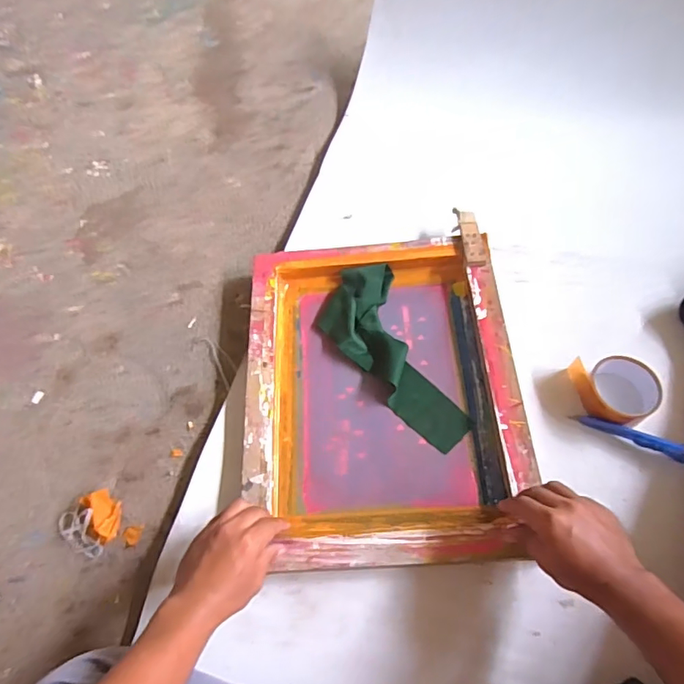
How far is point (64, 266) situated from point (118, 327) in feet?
0.64

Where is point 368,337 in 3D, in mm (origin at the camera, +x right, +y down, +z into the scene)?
(40, -6, 729)

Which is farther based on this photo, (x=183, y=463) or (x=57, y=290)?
(x=57, y=290)

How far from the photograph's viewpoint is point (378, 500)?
2.094 feet

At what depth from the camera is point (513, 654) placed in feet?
1.77

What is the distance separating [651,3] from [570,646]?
986 mm

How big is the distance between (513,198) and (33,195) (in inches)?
35.46

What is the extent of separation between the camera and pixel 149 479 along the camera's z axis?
0.69 m

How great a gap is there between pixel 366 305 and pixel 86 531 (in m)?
0.49

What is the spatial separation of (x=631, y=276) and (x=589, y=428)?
0.26 metres

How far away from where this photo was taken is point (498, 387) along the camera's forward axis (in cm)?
66.8

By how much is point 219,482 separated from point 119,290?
38.0 centimetres

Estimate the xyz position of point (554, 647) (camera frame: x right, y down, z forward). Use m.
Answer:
(0.229, 0.330, 0.532)

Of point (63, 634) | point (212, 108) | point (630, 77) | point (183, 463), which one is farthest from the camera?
point (212, 108)

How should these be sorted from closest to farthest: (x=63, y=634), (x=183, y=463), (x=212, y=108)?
(x=63, y=634)
(x=183, y=463)
(x=212, y=108)

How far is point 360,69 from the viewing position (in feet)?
3.32

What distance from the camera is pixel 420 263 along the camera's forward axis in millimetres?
774

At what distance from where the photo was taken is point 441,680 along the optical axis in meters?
0.54

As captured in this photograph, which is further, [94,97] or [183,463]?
[94,97]

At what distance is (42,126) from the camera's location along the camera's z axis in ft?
3.46

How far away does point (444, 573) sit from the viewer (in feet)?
1.94

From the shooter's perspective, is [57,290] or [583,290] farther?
[57,290]

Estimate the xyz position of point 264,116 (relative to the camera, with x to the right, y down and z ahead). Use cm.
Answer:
(-15.8, -46.1, 101.1)
